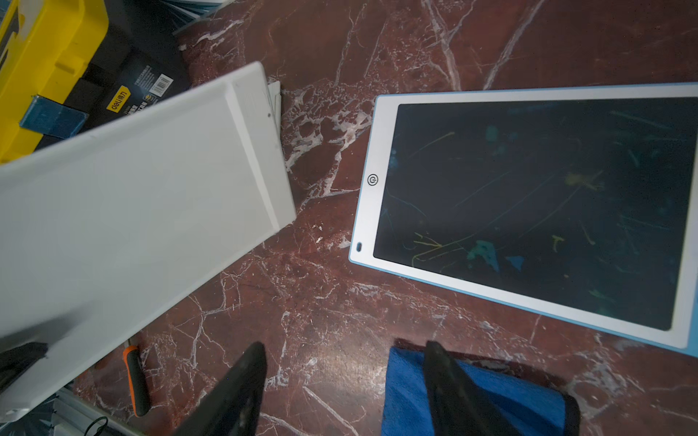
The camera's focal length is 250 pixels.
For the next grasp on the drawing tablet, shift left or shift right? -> Right.
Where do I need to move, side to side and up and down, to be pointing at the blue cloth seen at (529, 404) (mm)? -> 151 mm to the right, 131 mm down.
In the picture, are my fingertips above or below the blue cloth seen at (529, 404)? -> Above.
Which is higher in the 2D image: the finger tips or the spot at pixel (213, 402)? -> The finger tips.
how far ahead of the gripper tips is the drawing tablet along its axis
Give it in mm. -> 145 mm.
